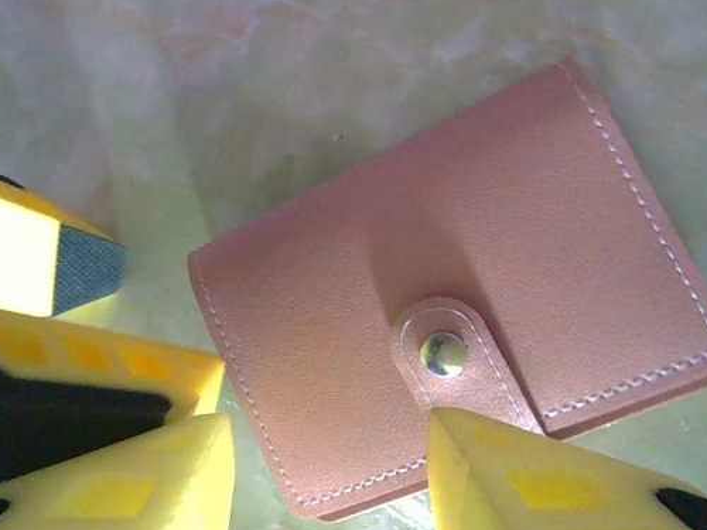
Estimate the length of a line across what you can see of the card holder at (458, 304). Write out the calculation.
Actual size ~ 10.5 cm
Opposite edges: (248, 416), (662, 209)
Apparent size = sqrt((662 - 248)**2 + (416 - 209)**2) = 463 px
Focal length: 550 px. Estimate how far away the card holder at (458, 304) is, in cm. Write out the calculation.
Depth = focal length * actual size / apparent size = 550 * 10.5 / 463 = 12.5 cm
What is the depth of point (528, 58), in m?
0.14
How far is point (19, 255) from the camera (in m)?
0.15
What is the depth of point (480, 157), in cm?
12.1
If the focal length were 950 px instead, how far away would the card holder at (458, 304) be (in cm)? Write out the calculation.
Depth = focal length * actual size / apparent size = 950 * 10.5 / 463 = 21.5 cm
